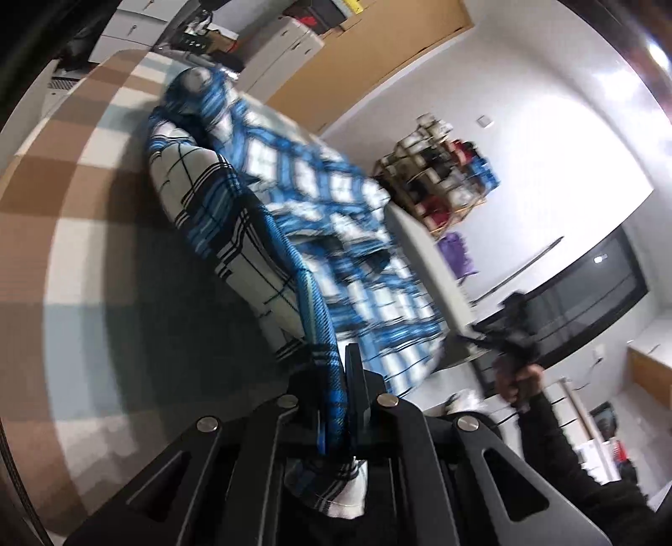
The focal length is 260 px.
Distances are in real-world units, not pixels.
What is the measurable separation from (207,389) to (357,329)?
0.19 meters

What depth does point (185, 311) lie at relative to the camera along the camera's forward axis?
0.554 feet

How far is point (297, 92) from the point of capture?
5.503 ft

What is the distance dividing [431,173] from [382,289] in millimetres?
1403

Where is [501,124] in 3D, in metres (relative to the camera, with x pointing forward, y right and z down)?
(1.358, 1.231, -1.198)

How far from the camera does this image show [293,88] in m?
1.63

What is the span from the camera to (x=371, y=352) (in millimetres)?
295

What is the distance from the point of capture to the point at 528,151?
4.171ft

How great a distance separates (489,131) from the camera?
1423 mm

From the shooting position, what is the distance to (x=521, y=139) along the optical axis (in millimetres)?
1284

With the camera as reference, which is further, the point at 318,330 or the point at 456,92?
the point at 456,92

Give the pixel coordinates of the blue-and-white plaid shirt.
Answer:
[303, 198]

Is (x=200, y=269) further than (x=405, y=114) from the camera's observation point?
No

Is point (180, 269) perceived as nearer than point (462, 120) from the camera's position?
Yes

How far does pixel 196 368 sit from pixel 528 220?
188.9 cm

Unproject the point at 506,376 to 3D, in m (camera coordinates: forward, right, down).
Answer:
(0.355, 0.293, 0.158)

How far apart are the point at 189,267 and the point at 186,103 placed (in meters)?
0.15

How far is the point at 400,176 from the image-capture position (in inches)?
65.42
